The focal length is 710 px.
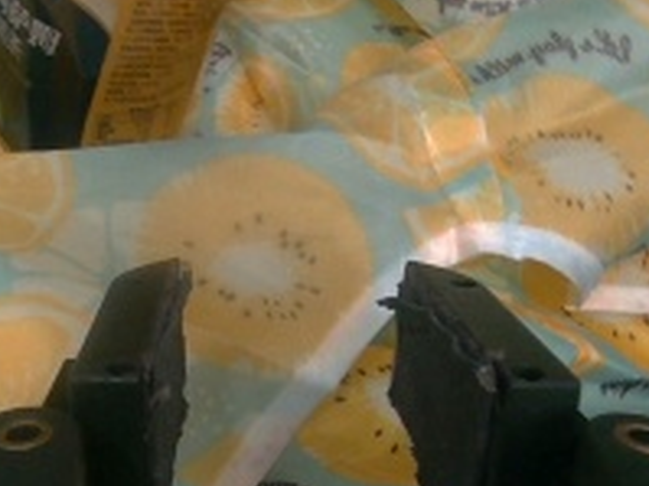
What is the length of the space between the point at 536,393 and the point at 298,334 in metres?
0.07

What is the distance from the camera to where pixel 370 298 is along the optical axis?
0.472 feet

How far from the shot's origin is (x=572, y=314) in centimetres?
17.5

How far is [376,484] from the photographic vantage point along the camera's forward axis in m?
0.15

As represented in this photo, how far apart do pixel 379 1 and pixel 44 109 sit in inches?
5.50

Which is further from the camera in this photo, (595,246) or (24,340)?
(595,246)

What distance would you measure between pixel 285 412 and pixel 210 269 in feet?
0.10

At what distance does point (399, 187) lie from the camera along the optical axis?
154mm

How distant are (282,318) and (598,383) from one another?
7.7 cm

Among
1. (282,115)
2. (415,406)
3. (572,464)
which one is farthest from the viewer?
(282,115)

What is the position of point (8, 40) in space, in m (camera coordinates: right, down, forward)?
(-0.063, -0.041, 0.137)

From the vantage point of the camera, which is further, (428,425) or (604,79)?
(604,79)

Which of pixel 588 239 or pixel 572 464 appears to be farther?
pixel 588 239

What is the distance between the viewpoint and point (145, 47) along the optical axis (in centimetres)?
13.2

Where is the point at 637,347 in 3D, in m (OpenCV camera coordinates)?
(0.079, 0.027, 0.194)

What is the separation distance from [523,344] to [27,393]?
3.21 inches

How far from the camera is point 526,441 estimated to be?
7.6cm

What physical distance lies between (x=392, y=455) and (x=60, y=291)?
7.3 cm

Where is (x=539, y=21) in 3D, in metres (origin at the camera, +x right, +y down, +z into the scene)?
(0.049, -0.052, 0.179)

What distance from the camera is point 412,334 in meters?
0.10

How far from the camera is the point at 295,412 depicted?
134 millimetres

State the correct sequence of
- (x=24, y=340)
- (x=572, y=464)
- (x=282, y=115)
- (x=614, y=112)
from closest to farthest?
(x=572, y=464) → (x=24, y=340) → (x=614, y=112) → (x=282, y=115)

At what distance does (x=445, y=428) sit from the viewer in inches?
3.43
